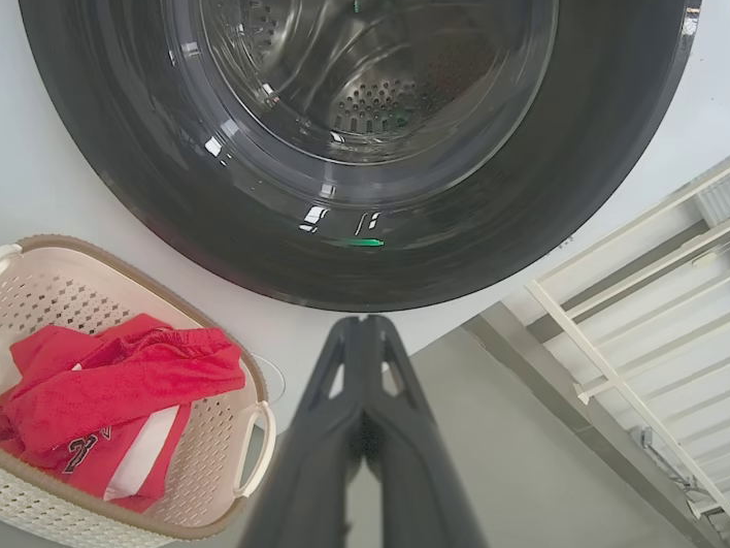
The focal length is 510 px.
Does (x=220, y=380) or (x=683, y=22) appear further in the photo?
(x=220, y=380)

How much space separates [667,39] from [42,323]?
60.2 centimetres

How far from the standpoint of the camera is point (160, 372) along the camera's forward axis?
476 millimetres

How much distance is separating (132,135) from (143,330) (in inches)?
8.05

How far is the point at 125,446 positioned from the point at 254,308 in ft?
0.598

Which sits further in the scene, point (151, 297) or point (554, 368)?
point (554, 368)

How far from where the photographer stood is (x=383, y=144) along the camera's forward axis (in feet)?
1.581

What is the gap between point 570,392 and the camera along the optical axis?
1701mm

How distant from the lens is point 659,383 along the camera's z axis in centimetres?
166.9

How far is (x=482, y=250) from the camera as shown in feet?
1.543

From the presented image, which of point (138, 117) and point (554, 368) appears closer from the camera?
point (138, 117)

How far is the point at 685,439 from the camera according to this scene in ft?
5.796

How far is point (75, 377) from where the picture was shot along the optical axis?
45.0 centimetres

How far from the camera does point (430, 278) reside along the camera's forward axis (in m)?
0.482

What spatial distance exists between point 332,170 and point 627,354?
1495 millimetres

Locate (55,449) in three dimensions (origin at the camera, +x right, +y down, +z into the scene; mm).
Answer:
(-278, 158, 441)

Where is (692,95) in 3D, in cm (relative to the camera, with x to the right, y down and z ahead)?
(26.2, -14.3, 39.6)

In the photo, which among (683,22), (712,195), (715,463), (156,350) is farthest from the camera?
(715,463)

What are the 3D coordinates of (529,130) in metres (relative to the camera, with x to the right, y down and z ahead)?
(0.144, -0.124, 0.436)

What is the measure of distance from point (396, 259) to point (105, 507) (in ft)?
1.051

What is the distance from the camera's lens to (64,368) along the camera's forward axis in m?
0.474

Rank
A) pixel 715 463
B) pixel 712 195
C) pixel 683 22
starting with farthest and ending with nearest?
pixel 715 463, pixel 712 195, pixel 683 22

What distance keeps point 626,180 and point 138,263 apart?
1.579 ft
